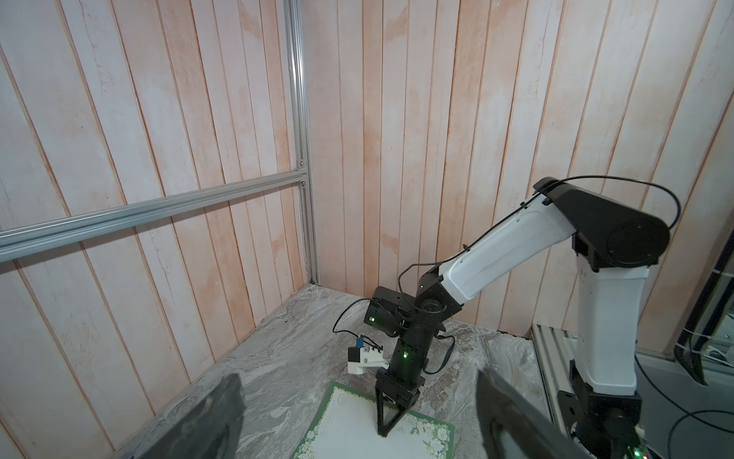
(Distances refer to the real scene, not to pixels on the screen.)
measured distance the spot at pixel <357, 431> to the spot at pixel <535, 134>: 689mm
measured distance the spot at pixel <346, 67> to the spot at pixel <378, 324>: 632mm
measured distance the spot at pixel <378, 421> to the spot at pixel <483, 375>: 454mm
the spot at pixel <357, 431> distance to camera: 467mm
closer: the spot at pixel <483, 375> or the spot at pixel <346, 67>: the spot at pixel <483, 375>
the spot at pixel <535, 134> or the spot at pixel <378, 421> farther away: the spot at pixel <535, 134>
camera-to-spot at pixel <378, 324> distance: 447mm
